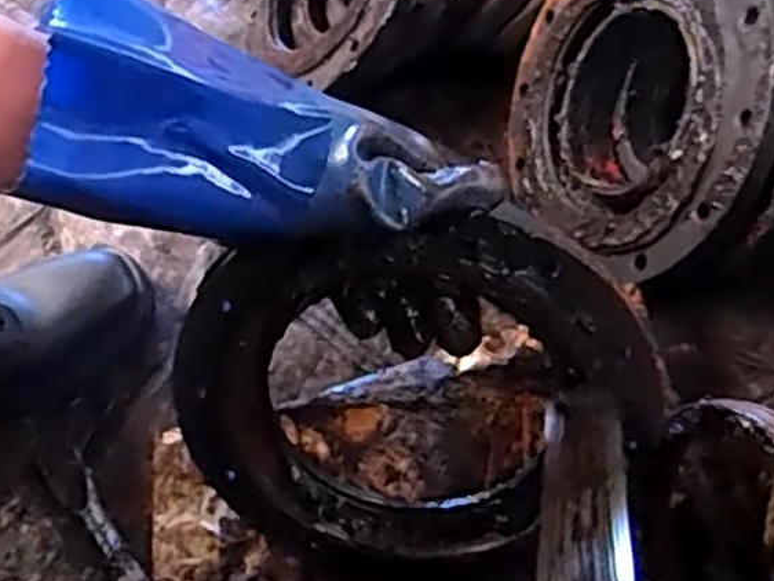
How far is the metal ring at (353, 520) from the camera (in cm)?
45.4
